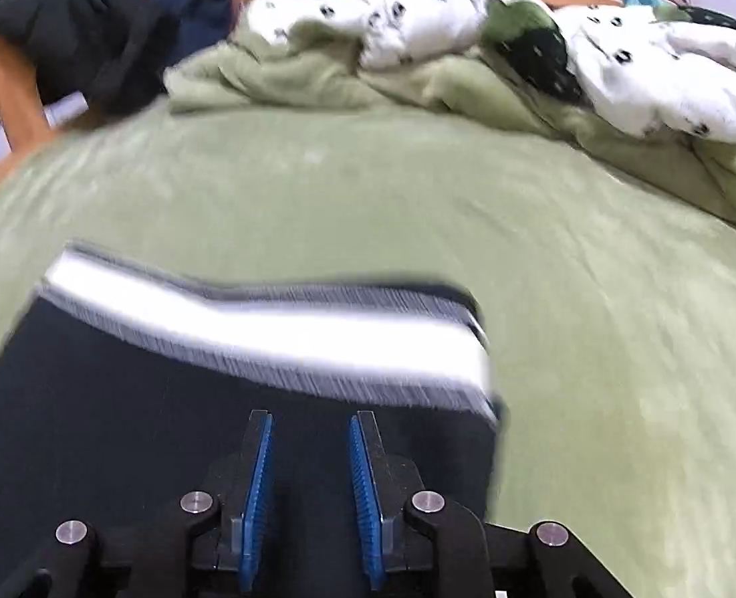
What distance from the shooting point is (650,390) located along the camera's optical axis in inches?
9.51

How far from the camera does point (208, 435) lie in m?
0.169

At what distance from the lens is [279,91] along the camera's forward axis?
63.6 centimetres

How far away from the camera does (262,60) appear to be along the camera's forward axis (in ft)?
2.042

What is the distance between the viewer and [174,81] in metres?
0.689

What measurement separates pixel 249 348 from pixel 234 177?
33.3cm

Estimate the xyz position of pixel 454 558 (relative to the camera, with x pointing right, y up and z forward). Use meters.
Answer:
(0.017, -0.046, 0.062)

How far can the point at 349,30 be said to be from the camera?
55.7cm

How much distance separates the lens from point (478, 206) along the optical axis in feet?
1.312

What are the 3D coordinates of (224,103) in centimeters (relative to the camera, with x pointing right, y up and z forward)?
(-25.7, 37.1, 67.7)

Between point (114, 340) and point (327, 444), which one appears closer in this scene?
point (327, 444)

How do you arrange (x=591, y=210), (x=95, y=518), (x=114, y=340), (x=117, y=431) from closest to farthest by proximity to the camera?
(x=95, y=518), (x=117, y=431), (x=114, y=340), (x=591, y=210)

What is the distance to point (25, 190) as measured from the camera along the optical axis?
52.3cm

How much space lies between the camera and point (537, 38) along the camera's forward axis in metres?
0.472

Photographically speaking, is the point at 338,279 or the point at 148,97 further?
the point at 148,97

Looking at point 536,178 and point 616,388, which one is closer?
point 616,388

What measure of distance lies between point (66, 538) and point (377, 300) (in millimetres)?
170

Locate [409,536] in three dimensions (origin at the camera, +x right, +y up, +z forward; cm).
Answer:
(0.9, -4.6, 7.1)

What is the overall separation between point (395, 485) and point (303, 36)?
695mm

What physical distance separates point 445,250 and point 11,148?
2.842 feet

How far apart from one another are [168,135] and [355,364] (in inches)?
25.12

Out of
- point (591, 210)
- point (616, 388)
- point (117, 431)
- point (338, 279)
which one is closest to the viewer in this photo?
point (117, 431)

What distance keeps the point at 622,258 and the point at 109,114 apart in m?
0.997
